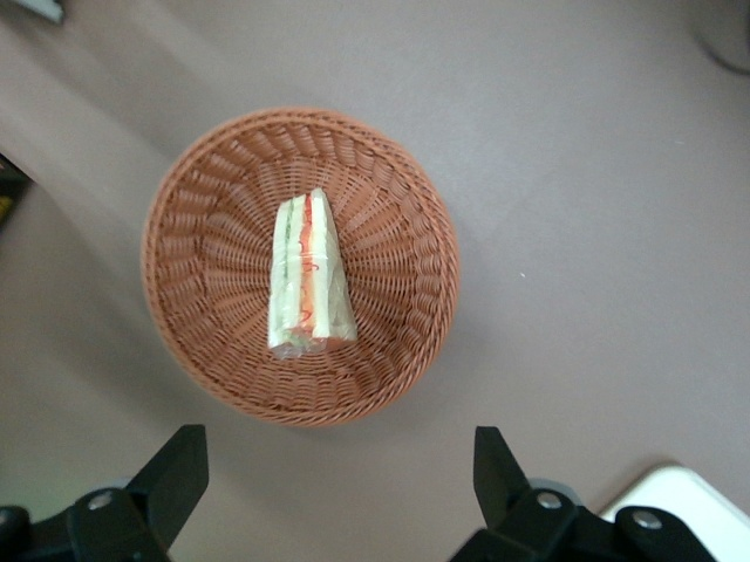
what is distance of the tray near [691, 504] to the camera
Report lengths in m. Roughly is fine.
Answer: approximately 0.48 m
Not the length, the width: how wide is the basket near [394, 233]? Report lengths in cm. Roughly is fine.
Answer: approximately 29 cm
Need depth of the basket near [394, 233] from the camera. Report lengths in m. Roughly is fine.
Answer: approximately 0.44 m
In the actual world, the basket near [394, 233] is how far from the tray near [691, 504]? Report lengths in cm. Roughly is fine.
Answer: approximately 42 cm
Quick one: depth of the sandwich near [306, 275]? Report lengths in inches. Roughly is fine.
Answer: approximately 14 in
